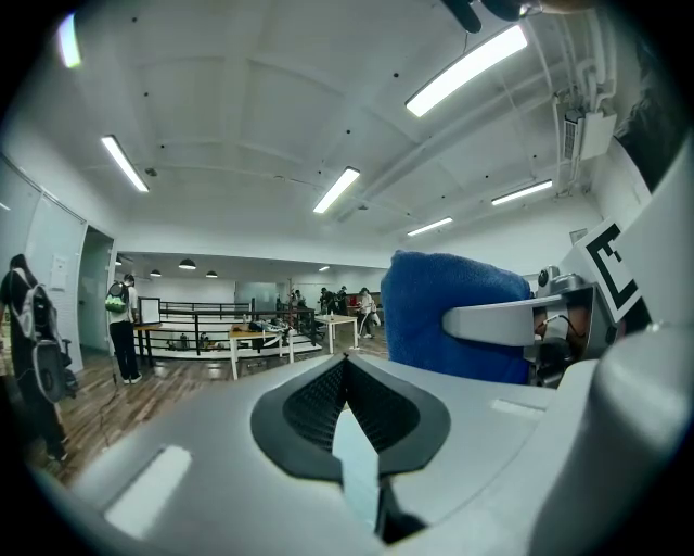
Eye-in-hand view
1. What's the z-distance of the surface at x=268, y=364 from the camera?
2611 mm
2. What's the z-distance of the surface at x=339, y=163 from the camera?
2558 mm
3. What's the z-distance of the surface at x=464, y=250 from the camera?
4011 mm
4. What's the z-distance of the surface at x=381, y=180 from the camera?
2842 mm
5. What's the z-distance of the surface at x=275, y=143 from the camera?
2081 mm
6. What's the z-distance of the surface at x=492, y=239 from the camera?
3382 mm
